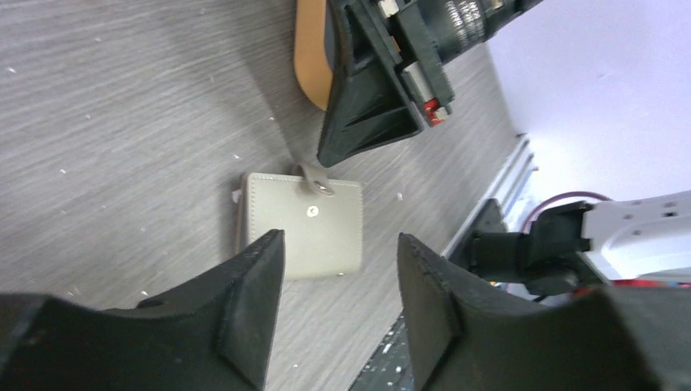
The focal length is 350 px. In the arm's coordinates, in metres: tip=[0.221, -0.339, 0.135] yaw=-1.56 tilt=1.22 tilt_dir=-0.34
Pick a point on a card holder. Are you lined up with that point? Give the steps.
Card holder: at (303, 204)
Spot straight below the gripper: (217, 251)
Offset right in the image ≈ 0.053 m
Offset up in the image ≈ 0.037 m
Image right, in the arm's axes = (cos(yaw), sin(yaw)) = (cos(-1.56), sin(-1.56)) = (0.011, -1.000)
Image up, in the arm's axes = (-sin(yaw), cos(yaw)) = (1.000, 0.011)
Move = offset right × image right + offset up × image up = 0.053 × (0.011, -1.000) + 0.037 × (1.000, 0.011) = (0.038, -0.053) m
Goal = tip + move = (0.221, -0.339) + (0.038, -0.053) = (0.259, -0.392) m
Length of the move = √(0.038² + (-0.053)²) = 0.065 m
Lined up (within 0.02 m)? 0.065 ≥ 0.02, so no
